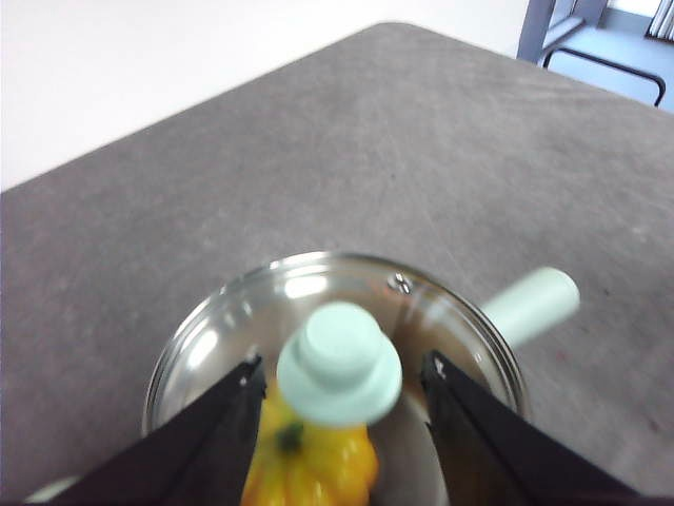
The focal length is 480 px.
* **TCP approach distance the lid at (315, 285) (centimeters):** 11.4
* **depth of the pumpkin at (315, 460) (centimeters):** 22.1
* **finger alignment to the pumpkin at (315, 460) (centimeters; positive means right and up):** (-1.4, -9.5)
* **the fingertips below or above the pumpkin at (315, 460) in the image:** above
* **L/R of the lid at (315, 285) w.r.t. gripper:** left
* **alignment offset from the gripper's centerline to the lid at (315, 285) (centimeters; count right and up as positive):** (-1.5, -3.1)
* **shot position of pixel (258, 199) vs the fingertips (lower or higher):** higher
